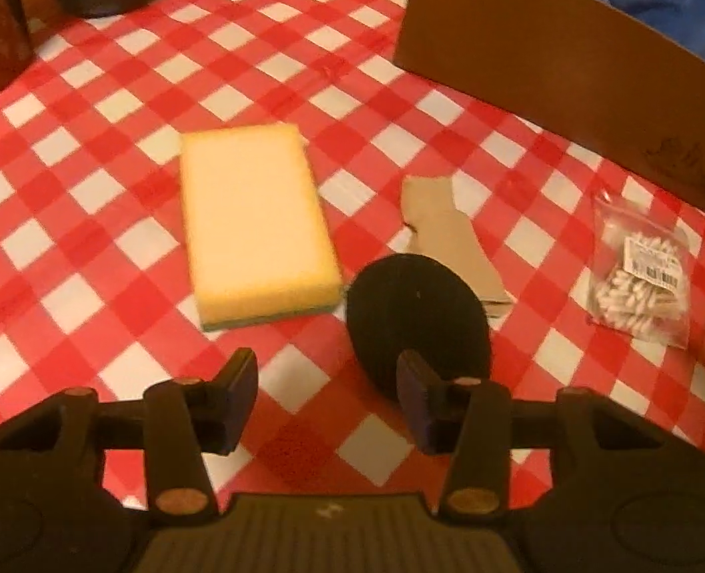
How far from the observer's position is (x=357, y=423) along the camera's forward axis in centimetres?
23.3

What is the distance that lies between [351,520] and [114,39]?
402 mm

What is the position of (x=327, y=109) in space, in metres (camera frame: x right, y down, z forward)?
(-0.016, -0.120, 0.323)

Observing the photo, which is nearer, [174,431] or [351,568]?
[351,568]

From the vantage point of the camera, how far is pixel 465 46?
0.314m

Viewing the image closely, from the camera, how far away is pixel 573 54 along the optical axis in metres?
0.283

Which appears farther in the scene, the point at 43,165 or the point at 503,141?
the point at 503,141

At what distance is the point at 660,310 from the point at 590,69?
6.57 inches

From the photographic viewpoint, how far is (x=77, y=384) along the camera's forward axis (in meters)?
0.215

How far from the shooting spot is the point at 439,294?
247 mm

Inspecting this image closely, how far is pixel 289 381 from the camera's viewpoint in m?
0.237

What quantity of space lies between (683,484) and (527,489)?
0.185 metres

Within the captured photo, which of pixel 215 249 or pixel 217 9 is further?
pixel 217 9

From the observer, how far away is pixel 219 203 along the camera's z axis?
240 mm

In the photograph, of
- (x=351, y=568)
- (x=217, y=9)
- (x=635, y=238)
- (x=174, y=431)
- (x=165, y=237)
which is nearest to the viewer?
(x=351, y=568)

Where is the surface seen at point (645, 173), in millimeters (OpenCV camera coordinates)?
(234, -84, 337)

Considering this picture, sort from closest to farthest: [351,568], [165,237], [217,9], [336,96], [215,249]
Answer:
[351,568], [215,249], [165,237], [336,96], [217,9]

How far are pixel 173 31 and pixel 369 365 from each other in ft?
0.996

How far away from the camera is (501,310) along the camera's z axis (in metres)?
0.271

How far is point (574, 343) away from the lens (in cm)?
27.0

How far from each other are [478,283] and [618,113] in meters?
0.178

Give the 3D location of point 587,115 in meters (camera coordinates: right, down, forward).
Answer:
(0.174, -0.121, 0.320)

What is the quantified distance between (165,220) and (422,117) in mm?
188
